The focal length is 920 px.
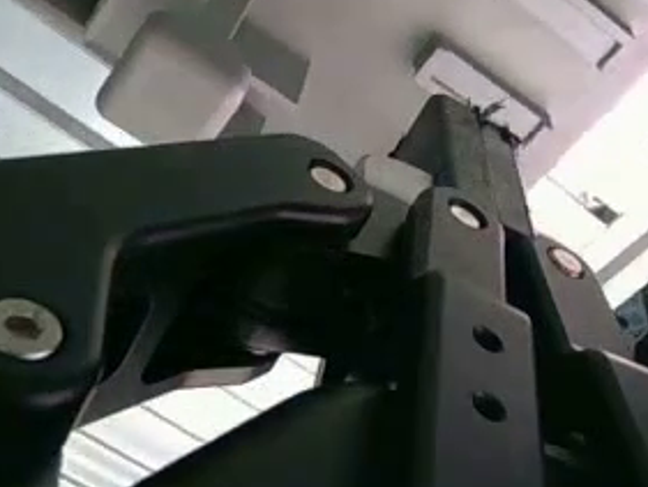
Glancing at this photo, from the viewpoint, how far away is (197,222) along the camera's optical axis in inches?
3.76

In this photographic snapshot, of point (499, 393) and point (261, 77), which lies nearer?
point (499, 393)

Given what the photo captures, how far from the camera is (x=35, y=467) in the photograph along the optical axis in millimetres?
75

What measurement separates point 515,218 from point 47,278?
74mm

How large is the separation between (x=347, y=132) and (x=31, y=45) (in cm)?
13.4

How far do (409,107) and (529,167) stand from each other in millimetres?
57

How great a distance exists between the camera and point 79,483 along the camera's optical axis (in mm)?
527

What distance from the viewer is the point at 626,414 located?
0.295 feet

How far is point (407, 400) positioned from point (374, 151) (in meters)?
0.30

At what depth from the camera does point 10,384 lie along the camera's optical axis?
0.227 ft

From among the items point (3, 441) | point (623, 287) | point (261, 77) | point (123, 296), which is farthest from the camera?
point (623, 287)

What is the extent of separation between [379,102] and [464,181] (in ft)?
0.78

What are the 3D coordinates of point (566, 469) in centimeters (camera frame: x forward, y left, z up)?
(9.1, -2.5, -2.3)

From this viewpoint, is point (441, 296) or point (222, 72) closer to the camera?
point (441, 296)

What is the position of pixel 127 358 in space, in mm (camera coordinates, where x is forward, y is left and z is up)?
(98, 20, -12)

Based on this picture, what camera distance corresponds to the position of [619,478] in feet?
0.28

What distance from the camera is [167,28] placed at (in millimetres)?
219

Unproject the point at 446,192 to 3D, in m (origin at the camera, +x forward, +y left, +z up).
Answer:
(0.120, -0.016, 0.007)

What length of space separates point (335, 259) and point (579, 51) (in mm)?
264

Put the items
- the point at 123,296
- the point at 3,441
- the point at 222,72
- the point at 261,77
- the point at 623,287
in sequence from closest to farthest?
the point at 3,441, the point at 123,296, the point at 222,72, the point at 261,77, the point at 623,287

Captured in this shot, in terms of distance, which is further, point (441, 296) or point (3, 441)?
point (441, 296)

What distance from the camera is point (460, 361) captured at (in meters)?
0.09

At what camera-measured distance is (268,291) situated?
10.9cm
